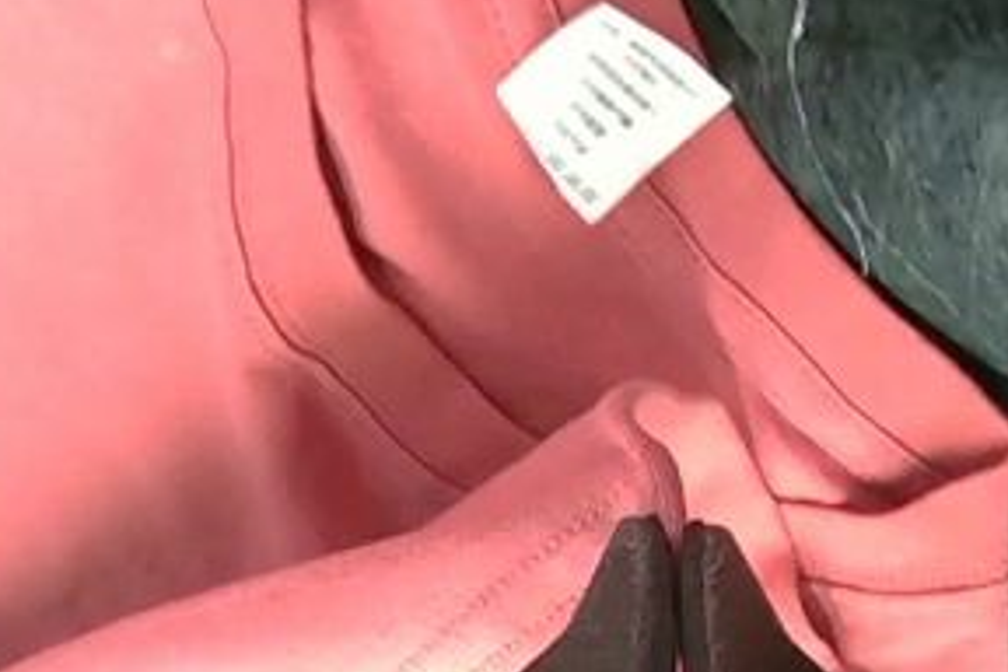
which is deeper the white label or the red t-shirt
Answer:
the red t-shirt
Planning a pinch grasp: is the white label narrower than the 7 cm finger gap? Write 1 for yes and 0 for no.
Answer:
1
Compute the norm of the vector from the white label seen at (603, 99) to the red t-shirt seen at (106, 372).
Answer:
11.9 cm
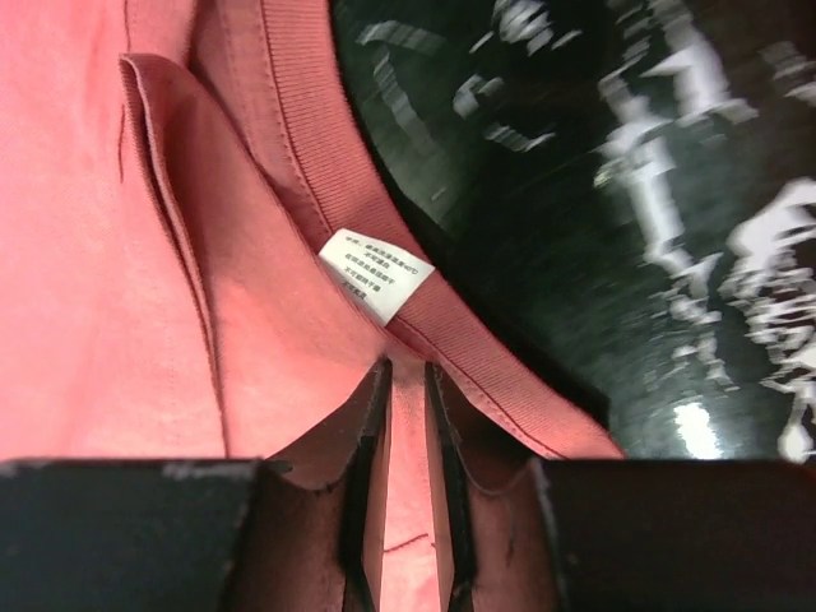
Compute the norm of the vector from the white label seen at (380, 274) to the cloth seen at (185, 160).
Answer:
5.9 cm
